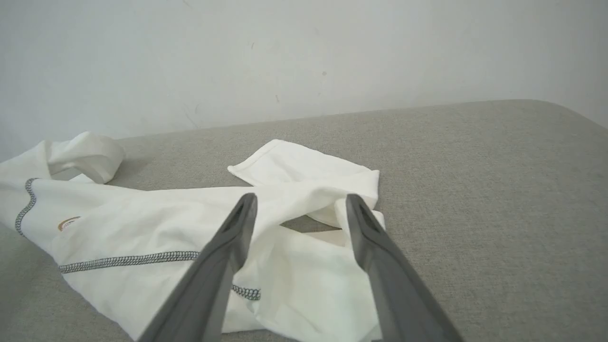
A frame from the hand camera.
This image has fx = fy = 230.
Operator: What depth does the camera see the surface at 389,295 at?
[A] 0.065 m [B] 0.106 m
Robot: [A] 0.065 m
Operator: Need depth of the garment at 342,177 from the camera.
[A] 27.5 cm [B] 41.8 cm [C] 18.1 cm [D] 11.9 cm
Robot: [A] 27.5 cm
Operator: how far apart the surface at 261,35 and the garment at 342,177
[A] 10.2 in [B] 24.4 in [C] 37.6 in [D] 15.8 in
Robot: [D] 15.8 in
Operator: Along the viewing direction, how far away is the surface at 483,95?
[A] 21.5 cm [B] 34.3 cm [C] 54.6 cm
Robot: [C] 54.6 cm
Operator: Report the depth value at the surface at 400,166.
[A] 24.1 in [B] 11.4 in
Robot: [B] 11.4 in
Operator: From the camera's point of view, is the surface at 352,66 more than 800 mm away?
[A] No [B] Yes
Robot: [A] No
